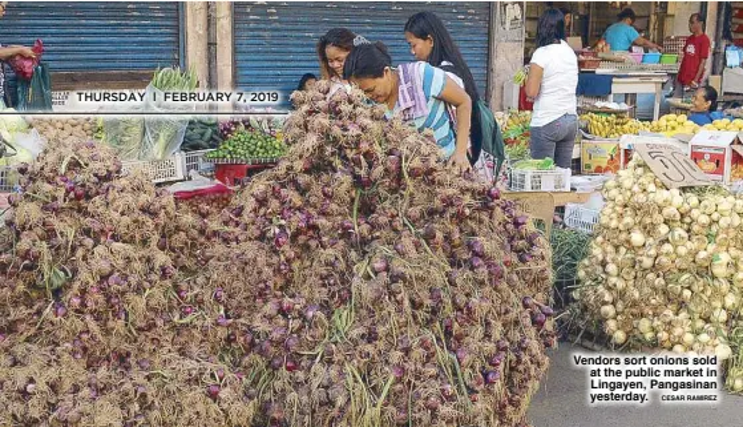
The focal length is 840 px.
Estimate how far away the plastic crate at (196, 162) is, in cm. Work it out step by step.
Edge pixels: (185, 164), (213, 164)
Physical size ≈ 19.8 cm
Size in the image = 213 − 185 = 28 px
Distance = focal length × physical size / size in the image = 840 × 19.8 / 28 = 594.0 cm
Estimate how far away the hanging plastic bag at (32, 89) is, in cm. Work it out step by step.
Edge pixels: (42, 62), (42, 111)
Physical size ≈ 38.6 cm
Size in the image = 111 − 62 = 49 px
Distance = focal length × physical size / size in the image = 840 × 38.6 / 49 = 661.7 cm
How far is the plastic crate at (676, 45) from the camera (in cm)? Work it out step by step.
Edge pixels: (662, 52), (688, 35)
Physical size ≈ 46.7 cm
Size in the image = √((688 − 662)² + (52 − 35)²) = 31 px
Distance = focal length × physical size / size in the image = 840 × 46.7 / 31 = 1265.4 cm
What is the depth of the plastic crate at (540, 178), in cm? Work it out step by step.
Edge pixels: (510, 180), (570, 179)
Physical size ≈ 37.6 cm
Size in the image = √((570 − 510)² + (180 − 179)²) = 60 px
Distance = focal length × physical size / size in the image = 840 × 37.6 / 60 = 526.4 cm
